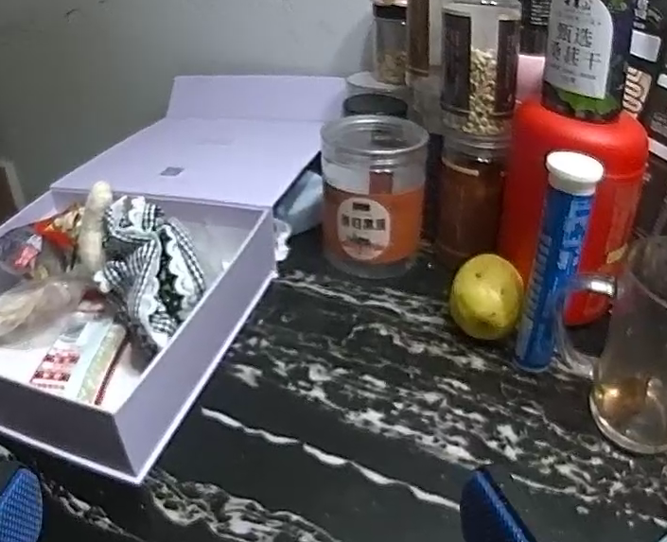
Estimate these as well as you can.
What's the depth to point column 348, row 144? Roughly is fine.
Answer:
442 mm
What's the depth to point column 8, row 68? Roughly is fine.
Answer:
824 mm
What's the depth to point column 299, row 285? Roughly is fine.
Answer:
463 mm
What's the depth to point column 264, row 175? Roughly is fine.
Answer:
490 mm
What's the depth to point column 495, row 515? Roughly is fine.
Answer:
98 mm
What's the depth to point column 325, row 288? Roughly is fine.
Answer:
460 mm
